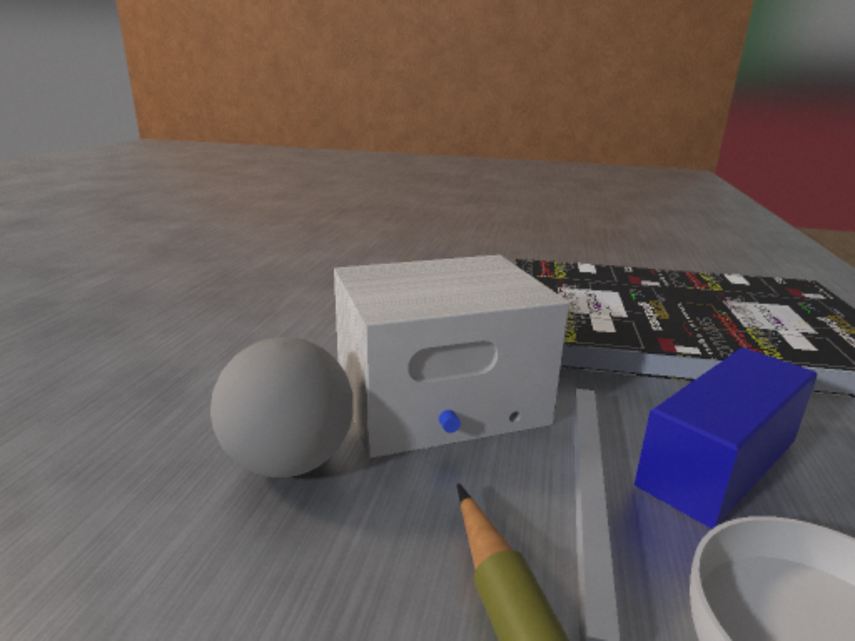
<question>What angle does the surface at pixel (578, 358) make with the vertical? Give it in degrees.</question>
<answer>2°</answer>
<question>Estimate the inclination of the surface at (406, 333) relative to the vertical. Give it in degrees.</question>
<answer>0°</answer>
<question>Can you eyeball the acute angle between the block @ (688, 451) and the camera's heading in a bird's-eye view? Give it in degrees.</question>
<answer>48°</answer>
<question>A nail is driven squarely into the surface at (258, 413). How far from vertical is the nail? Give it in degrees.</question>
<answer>63°</answer>
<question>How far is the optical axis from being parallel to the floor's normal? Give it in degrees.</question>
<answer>66°</answer>
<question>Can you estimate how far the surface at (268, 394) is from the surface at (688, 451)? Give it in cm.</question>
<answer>16 cm</answer>
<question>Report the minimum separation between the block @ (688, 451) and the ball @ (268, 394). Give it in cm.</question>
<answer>12 cm</answer>
